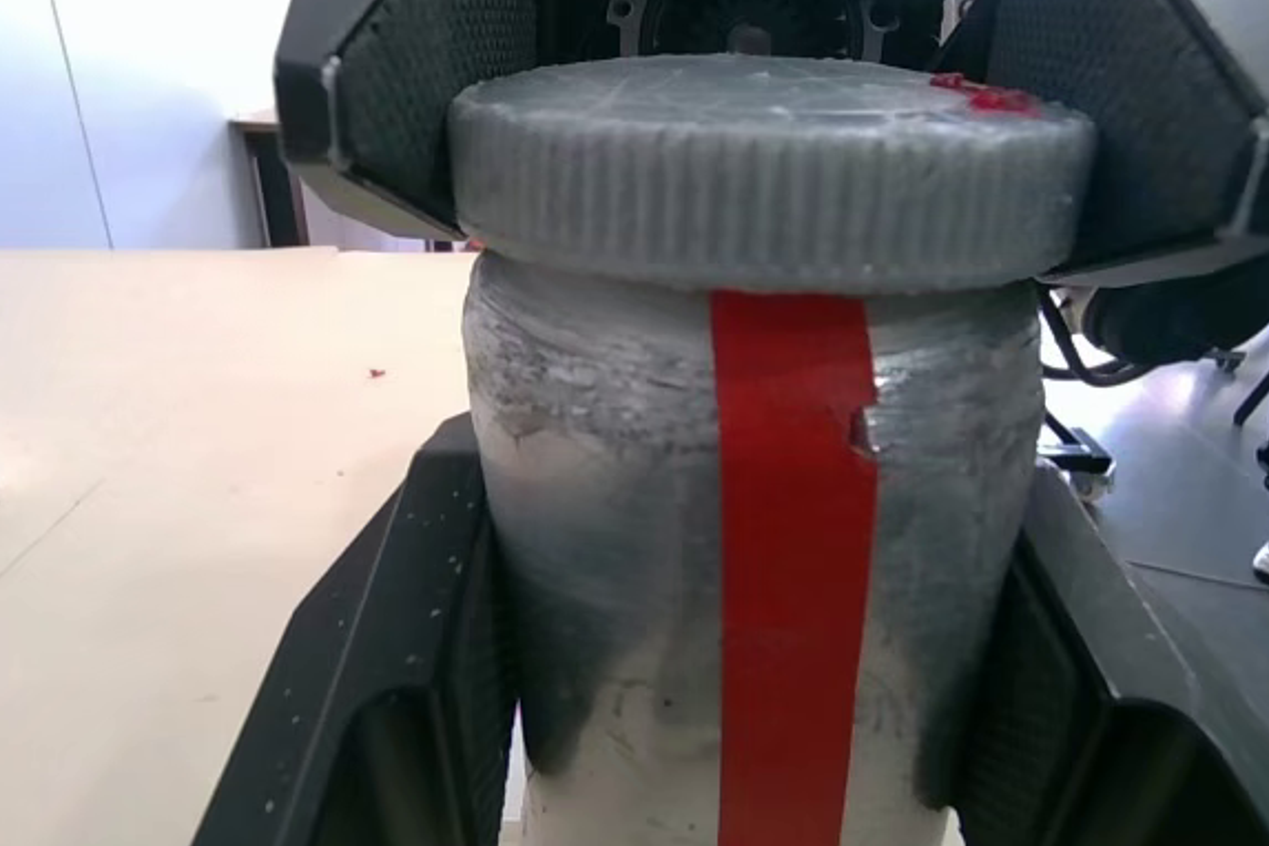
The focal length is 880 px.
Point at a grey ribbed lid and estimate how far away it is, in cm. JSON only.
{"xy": [698, 171], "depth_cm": 5.3}
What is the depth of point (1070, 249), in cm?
6.4
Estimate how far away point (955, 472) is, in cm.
5.9
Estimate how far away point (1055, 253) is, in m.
0.061
